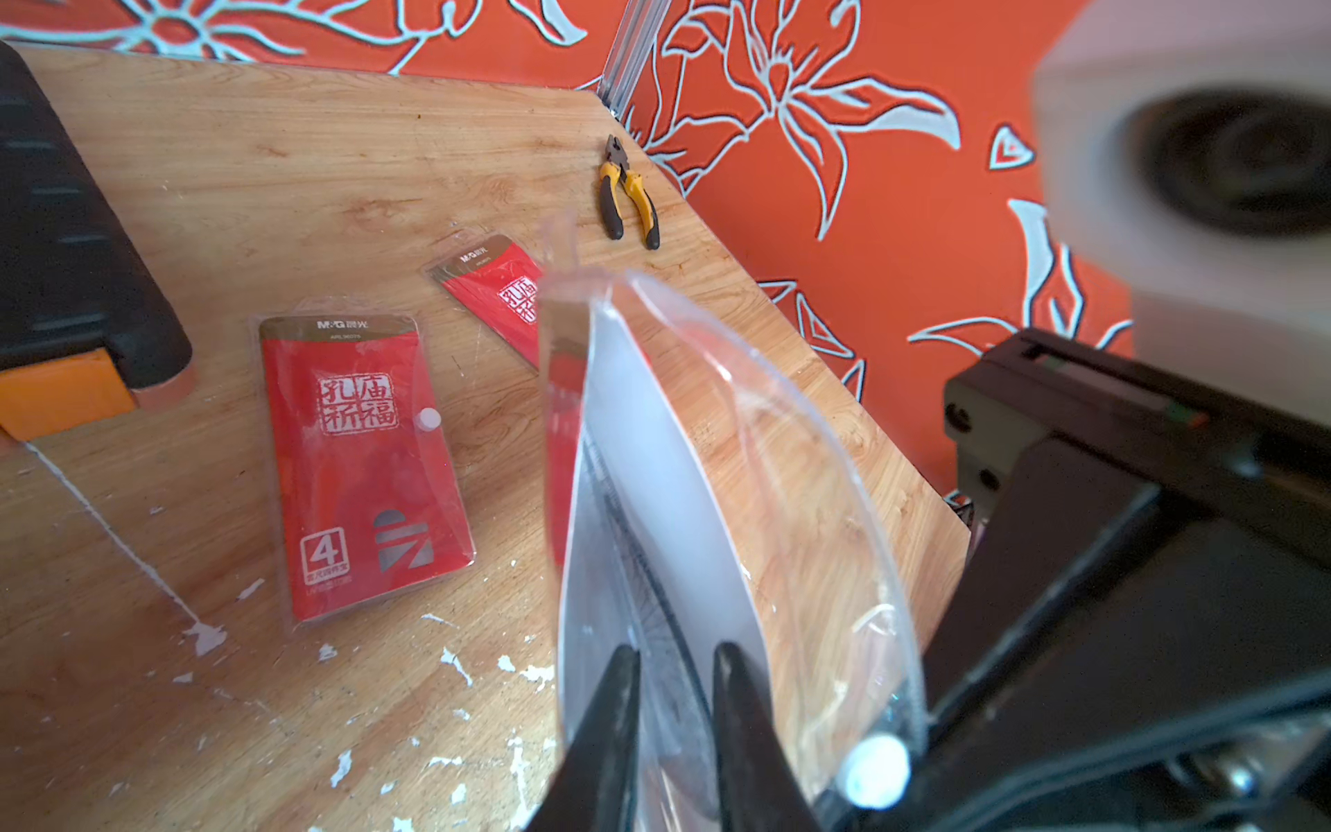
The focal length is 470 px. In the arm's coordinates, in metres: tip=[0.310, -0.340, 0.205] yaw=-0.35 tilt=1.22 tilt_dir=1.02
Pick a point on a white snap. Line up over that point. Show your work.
White snap: at (875, 771)
Going straight down, the gripper lands at: (482, 752)
Offset right in the image ≈ 0.024 m
Offset up in the image ≈ -0.017 m
Image right, in the arm's axes = (cos(yaw), sin(yaw)) = (cos(-0.35), sin(-0.35)) = (0.939, -0.343)
Image up, in the arm's axes = (-sin(yaw), cos(yaw)) = (0.343, 0.939)
Move = offset right * image right + offset up * image up = 0.024 * (0.939, -0.343) + (-0.017) * (0.343, 0.939) = (0.017, -0.024) m
New position = tip + move = (0.310, -0.340) + (0.017, -0.024) = (0.327, -0.364) m
Distance to move = sqrt(0.017^2 + (-0.024)^2) = 0.029 m
Lined up already (within 0.02 m)? 0.029 >= 0.02, so no
